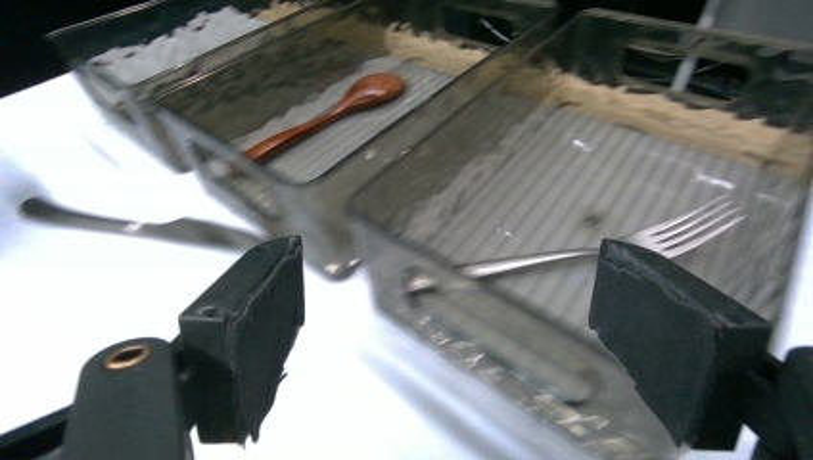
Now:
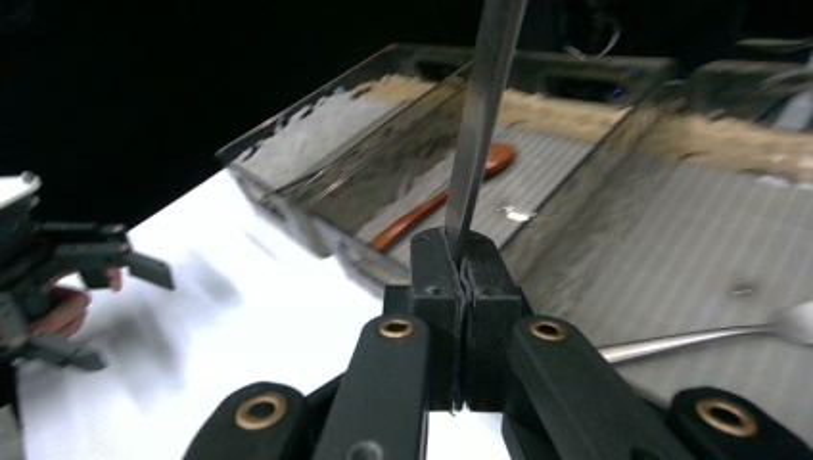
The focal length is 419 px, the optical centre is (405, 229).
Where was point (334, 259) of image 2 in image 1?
[194, 174]
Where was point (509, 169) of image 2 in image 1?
[397, 100]
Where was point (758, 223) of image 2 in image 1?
[613, 166]
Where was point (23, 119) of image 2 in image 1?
out of view
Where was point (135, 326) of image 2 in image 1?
out of view
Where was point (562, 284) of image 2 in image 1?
[430, 203]
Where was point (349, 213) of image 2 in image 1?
[216, 123]
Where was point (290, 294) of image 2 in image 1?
[134, 206]
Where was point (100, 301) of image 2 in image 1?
out of view
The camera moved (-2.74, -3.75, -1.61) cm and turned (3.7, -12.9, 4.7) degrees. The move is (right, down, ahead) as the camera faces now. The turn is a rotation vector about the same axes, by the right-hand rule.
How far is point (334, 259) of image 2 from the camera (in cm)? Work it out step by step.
Match in image 1: (194, 174)
Lens distortion: small
Without the rotation = (194, 174) rotated by (-3.7, 12.9, -4.7) degrees = (300, 217)
Disparity in y = 217 - 259 = -42 px
Pixels from centre = 217 - 229 = -12 px
Depth = (focal length * move down - pixels from centre * move ahead) / disparity = (419 * (-3.75) - (-12) * (-1.61)) / (-42) = (-1571.25 - 19.32) / (-42) = -1590.57 / (-42) = 37.9 cm
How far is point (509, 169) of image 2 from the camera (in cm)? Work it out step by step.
Match in image 1: (397, 100)
Lens distortion: small
Without the rotation = (397, 100) rotated by (-3.7, 12.9, -4.7) degrees = (482, 124)
Disparity in y = 124 - 169 = -45 px
Pixels from centre = 124 - 229 = -105 px
Depth = (focal length * move down - pixels from centre * move ahead) / disparity = (419 * (-3.75) - (-105) * (-1.61)) / (-45) = (-1571.25 - 169.05) / (-45) = -1740.3 / (-45) = 38.7 cm
